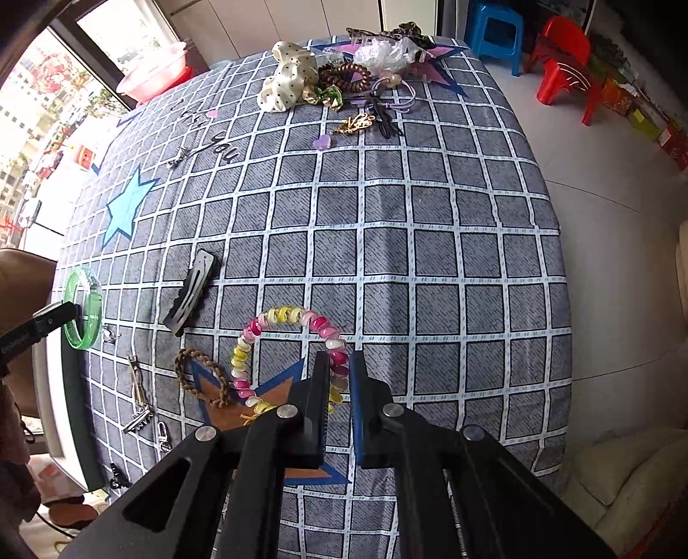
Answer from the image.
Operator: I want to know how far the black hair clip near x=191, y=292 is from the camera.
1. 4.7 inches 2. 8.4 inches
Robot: 2
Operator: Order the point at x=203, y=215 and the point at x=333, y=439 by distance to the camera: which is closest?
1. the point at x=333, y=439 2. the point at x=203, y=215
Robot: 1
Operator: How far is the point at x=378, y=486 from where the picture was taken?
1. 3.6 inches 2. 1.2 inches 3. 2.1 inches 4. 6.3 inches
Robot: 4
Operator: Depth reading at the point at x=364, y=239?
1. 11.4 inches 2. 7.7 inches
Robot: 2
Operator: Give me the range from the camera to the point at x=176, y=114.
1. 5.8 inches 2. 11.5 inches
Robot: 2
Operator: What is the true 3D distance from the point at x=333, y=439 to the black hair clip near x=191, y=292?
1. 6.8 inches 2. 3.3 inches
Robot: 1
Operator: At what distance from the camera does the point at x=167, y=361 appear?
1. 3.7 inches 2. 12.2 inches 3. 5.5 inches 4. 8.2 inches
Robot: 4
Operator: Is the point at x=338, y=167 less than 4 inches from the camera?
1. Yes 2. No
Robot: 2
